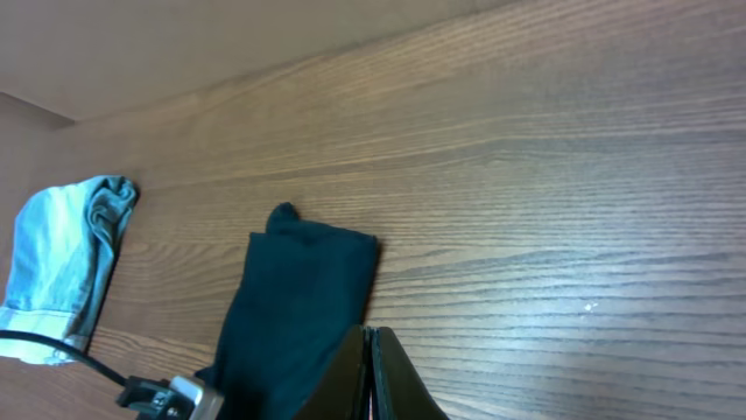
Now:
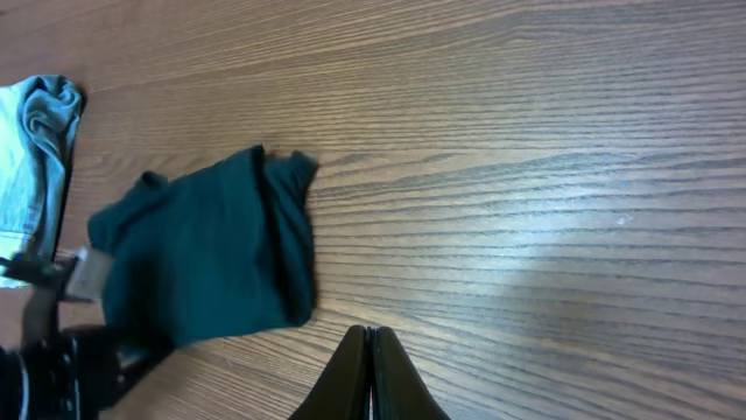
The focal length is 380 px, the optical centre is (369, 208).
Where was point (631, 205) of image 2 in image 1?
[594, 294]
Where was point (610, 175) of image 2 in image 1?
[575, 269]
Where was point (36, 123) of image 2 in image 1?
[98, 215]
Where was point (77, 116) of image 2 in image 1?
[130, 209]
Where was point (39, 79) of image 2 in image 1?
[105, 180]
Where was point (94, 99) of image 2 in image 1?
[147, 195]
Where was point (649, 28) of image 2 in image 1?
[594, 156]
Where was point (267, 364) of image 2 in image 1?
out of view
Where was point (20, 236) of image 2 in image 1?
[68, 315]
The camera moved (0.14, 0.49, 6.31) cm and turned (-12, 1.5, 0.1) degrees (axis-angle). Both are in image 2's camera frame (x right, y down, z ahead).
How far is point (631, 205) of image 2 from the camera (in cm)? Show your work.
Match in image 1: (594, 294)
Lens distortion: small
Corrected for the turn = (594, 294) rotated by (12, -1.5, -0.1) degrees = (576, 212)
Parallax in x = 576 - 631 = -55 px
Pixels from centre = 576 - 369 = 207 px
Depth = (focal length × move right - pixels from centre × move ahead) / parallax = (380 × 0.14 - 207 × 6.31) / (-55) = (53.2 - 1306.17) / (-55) = -1252.97 / (-55) = 22.8 cm
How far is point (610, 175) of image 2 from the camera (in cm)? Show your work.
Match in image 1: (575, 269)
Lens distortion: small
Corrected for the turn = (575, 269) rotated by (12, -1.5, -0.1) degrees = (560, 188)
Parallax in x = 560 - 610 = -50 px
Pixels from centre = 560 - 369 = 191 px
Depth = (focal length × move right - pixels from centre × move ahead) / parallax = (380 × 0.14 - 191 × 6.31) / (-50) = (53.2 - 1205.21) / (-50) = -1152.01 / (-50) = 23.0 cm
